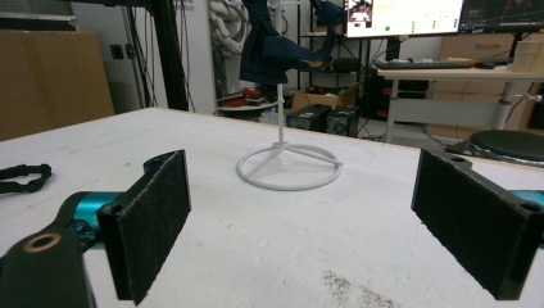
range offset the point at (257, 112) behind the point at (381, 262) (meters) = 2.82
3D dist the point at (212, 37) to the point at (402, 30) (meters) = 1.89
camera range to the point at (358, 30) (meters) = 1.61
